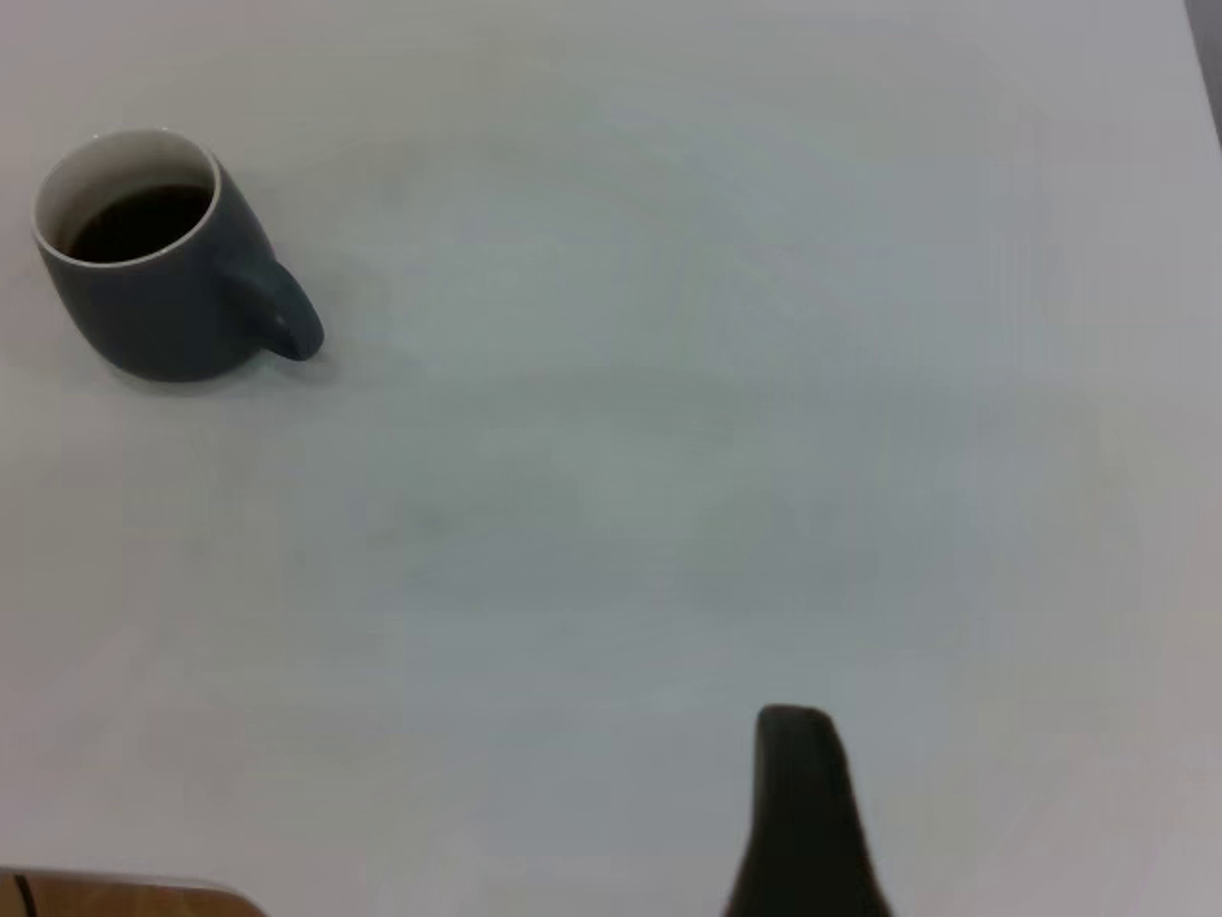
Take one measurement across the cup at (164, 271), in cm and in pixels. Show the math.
Physical size ≈ 9.7 cm
Opposite edges: (77, 327), (254, 215)
Size in the image = √((254 - 77)² + (327 - 215)²) = 209 px
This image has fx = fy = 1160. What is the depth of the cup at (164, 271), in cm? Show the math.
Distance from the camera = focal length · physical size / size in the image = 1160 · 9.7 / 209 = 53.8 cm
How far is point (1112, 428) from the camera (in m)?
0.55
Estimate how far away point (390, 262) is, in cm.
60.4
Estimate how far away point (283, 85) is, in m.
0.67
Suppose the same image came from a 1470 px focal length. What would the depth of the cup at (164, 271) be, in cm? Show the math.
Distance from the camera = focal length · physical size / size in the image = 1470 · 9.7 / 209 = 68.2 cm
